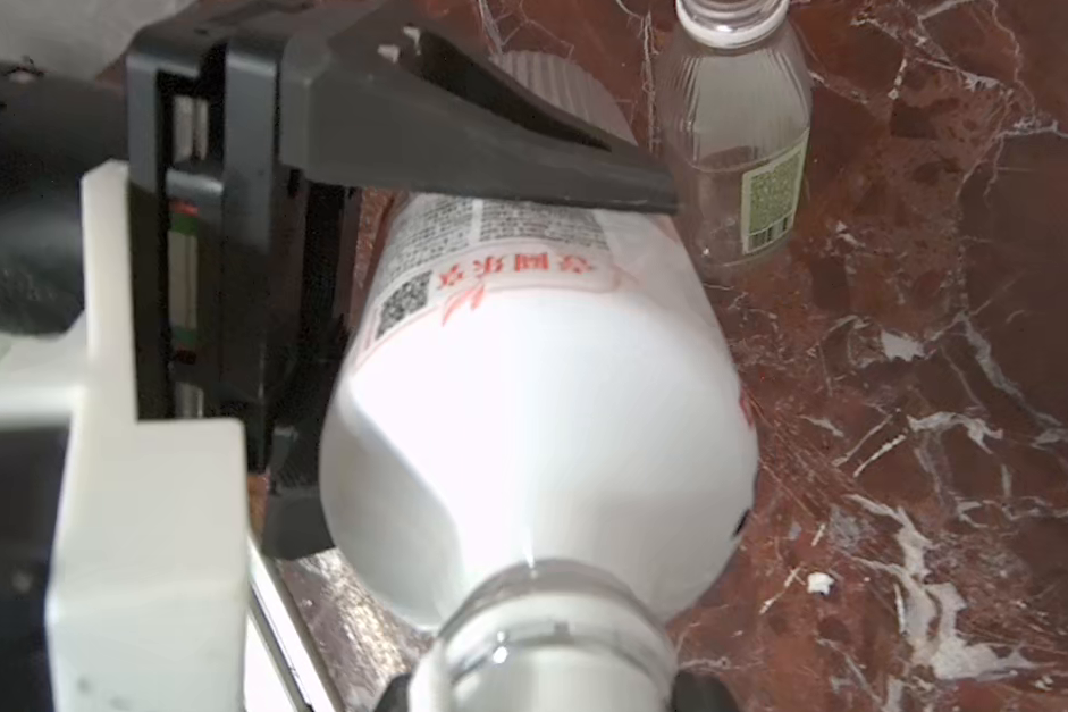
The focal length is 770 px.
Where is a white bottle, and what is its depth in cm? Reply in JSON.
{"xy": [540, 430], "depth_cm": 11.1}
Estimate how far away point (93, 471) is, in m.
0.092
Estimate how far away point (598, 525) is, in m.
0.107
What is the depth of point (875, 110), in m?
0.458
